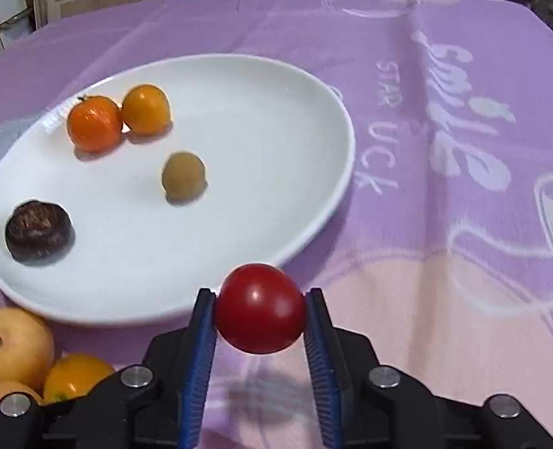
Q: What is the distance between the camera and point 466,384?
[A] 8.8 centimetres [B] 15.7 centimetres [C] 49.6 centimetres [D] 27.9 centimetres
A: B
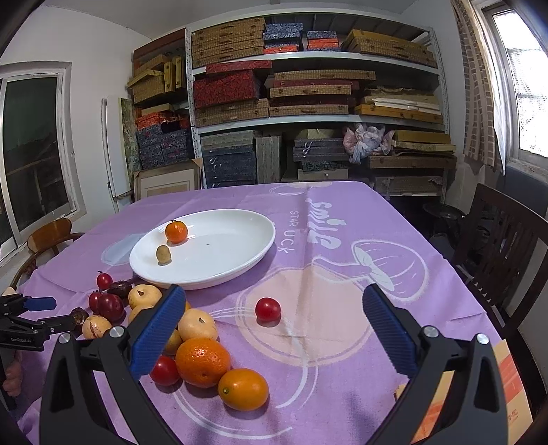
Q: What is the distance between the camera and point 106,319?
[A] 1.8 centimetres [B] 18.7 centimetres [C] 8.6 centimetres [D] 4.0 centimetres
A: B
